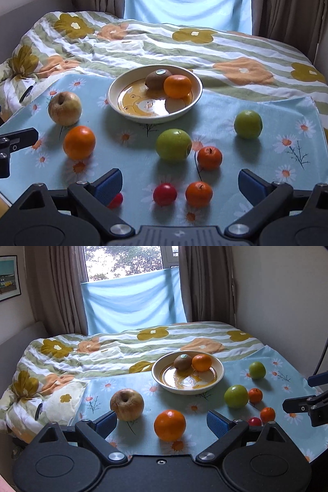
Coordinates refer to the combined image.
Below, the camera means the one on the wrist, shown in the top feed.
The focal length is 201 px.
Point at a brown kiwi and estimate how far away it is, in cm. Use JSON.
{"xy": [157, 78], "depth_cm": 43.2}
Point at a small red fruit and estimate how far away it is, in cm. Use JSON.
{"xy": [165, 193], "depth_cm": 25.5}
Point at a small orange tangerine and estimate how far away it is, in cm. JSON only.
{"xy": [199, 193], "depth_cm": 25.2}
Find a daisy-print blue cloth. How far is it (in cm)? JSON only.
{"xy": [271, 157], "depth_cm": 32.2}
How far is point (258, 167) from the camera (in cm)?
31.0
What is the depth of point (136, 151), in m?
0.335
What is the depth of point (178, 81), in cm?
39.9
